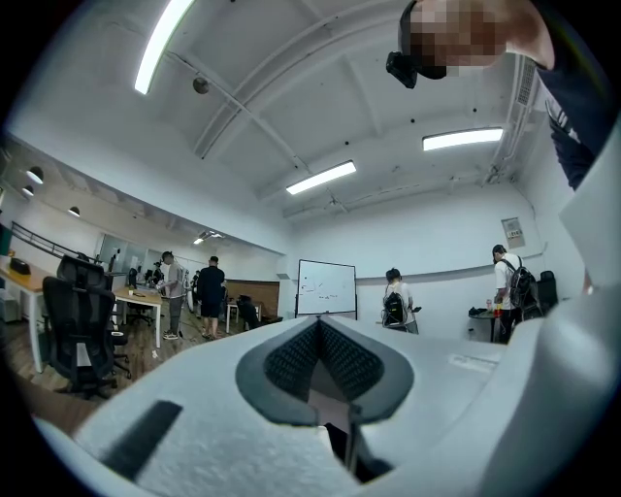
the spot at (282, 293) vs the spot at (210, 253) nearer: spot at (282, 293)
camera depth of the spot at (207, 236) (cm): 456
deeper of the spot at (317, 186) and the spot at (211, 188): spot at (317, 186)
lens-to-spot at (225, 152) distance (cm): 221
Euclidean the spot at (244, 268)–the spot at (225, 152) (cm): 395
